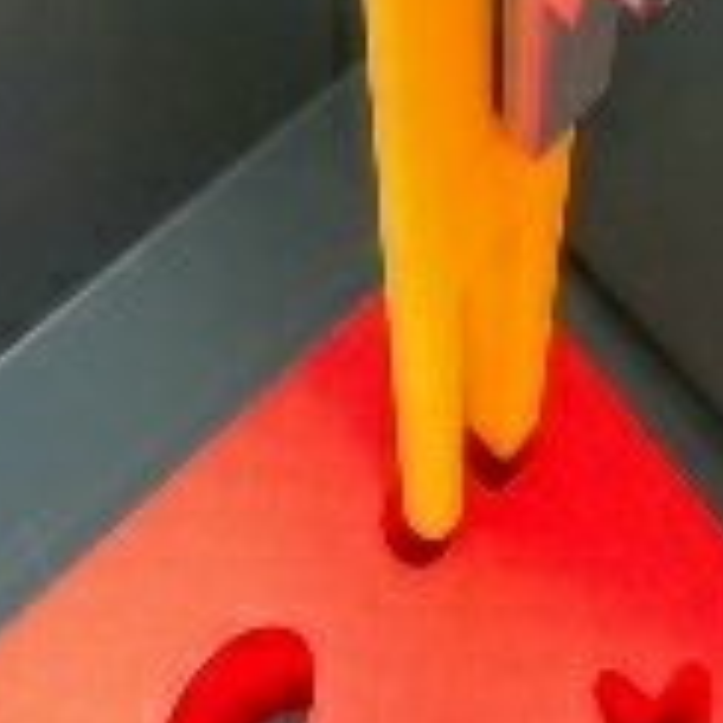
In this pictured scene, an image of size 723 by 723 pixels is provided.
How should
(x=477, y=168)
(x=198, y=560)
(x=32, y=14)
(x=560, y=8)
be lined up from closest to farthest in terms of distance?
(x=560, y=8) → (x=477, y=168) → (x=198, y=560) → (x=32, y=14)

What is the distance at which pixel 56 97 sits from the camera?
296mm

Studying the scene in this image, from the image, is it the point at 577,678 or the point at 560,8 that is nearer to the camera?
the point at 560,8

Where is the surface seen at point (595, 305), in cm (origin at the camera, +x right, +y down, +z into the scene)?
(7.9, -1.4, 30.6)

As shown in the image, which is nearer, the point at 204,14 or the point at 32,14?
the point at 32,14

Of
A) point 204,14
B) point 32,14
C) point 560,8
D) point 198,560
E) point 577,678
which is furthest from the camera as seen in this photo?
point 204,14

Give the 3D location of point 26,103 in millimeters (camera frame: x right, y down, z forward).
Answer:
(-103, -60, 292)

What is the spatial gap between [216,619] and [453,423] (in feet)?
0.224

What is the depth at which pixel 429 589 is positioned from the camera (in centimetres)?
22.2

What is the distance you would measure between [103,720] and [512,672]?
0.299 feet

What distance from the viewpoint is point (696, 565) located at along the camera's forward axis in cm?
21.8

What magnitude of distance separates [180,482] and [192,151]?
0.122 meters

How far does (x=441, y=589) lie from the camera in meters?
0.222

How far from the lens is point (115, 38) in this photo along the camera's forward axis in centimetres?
29.9

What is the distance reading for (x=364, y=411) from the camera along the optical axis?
24.3 centimetres

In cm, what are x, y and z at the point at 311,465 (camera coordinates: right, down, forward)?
(-1.2, 1.9, 23.8)

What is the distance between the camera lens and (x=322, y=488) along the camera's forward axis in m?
0.235

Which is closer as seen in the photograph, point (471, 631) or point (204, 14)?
point (471, 631)

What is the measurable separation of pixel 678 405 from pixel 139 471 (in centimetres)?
17.0

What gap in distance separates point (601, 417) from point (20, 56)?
0.621 ft

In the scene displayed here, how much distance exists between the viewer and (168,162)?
12.92 inches

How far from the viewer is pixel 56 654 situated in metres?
0.225

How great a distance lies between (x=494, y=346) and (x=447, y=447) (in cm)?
1.9
